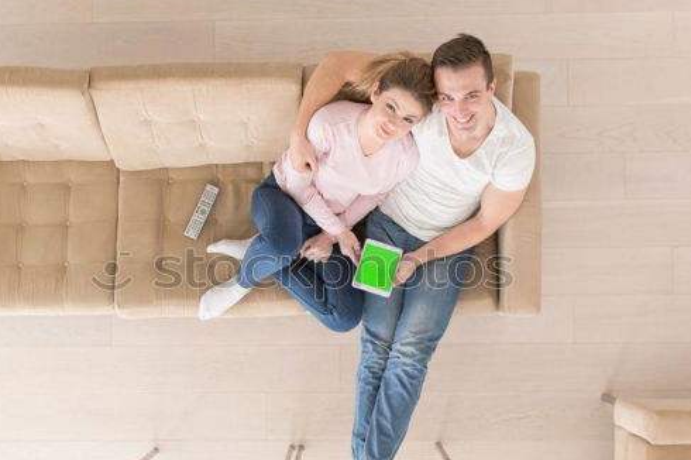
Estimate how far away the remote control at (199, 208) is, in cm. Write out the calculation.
Opposite edges: (214, 184), (188, 239)
True span across the line of sight ≈ 20.5 cm
Span in pixels = √((214 - 188)² + (239 - 184)²) = 61 px
Focal length ≈ 650 px
Distance = focal length × true span / span in pixels = 650 × 20.5 / 61 = 218.4 cm
